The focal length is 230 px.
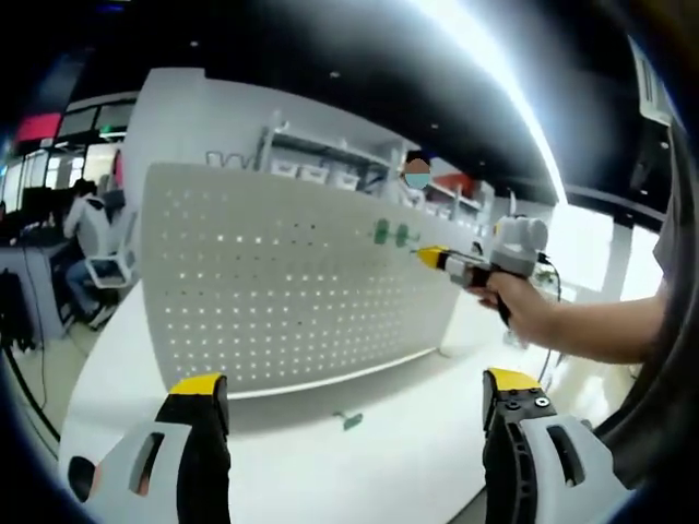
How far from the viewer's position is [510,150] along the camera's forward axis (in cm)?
268.6

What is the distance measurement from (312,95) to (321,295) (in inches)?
117.69

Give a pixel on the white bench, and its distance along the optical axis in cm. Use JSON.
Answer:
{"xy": [382, 463], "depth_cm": 25.7}

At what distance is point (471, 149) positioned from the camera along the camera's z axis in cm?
308.4

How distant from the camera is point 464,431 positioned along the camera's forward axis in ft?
1.060

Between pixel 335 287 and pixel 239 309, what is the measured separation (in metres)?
0.159

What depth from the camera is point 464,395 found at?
1.428ft

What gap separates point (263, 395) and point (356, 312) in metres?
0.238

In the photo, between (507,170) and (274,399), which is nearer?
(274,399)

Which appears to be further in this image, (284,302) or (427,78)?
(427,78)

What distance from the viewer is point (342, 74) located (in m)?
1.904

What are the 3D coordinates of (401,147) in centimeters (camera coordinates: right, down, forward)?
(65.0, -157.8, 275.3)

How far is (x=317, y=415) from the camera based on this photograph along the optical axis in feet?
1.125

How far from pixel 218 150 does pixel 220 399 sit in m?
2.840

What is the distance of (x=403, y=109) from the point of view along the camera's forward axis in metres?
2.476

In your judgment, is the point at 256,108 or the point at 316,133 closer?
the point at 256,108

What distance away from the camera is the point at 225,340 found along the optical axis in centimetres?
29.9

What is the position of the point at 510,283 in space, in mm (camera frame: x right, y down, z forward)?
(195, 20, 237)

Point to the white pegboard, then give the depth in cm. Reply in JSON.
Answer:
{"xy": [272, 295], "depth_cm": 32.4}
